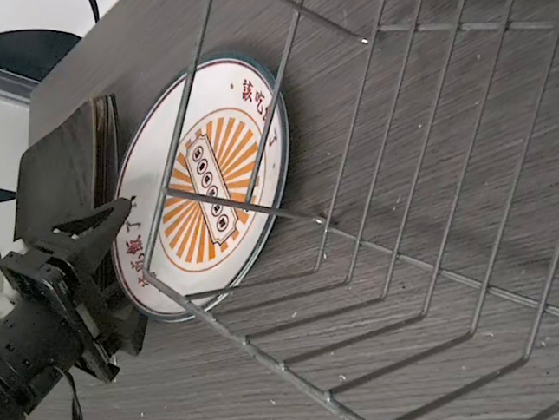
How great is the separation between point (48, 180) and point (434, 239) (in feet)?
1.474

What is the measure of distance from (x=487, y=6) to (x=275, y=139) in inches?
5.95

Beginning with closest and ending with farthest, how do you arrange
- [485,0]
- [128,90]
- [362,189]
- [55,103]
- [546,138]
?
[546,138] < [485,0] < [362,189] < [128,90] < [55,103]

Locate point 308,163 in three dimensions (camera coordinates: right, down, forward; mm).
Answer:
(17, -29, 402)

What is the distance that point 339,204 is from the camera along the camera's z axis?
375 millimetres

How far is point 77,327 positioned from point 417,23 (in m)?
0.282

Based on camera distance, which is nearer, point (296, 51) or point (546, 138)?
point (546, 138)

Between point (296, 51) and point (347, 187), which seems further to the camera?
point (296, 51)

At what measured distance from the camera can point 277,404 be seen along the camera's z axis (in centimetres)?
38.4

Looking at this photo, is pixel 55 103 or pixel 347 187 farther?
pixel 55 103

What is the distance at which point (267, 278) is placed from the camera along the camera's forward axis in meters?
0.409

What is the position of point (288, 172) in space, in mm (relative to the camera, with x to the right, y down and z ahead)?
(3, -24, 414)

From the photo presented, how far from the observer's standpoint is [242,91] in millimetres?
446

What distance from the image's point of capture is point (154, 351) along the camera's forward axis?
1.630 feet

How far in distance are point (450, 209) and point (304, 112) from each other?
0.137 metres

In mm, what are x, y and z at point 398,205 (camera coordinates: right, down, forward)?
(66, -2, 344)

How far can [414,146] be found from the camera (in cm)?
34.2

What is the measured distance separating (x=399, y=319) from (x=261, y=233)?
0.118 metres

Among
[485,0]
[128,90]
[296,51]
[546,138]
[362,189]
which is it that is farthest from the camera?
[128,90]

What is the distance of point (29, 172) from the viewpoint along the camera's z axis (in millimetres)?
662

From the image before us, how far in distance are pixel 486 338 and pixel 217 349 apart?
21.2 cm

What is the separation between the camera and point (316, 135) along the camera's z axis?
0.401 m

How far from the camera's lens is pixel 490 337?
29.3 cm
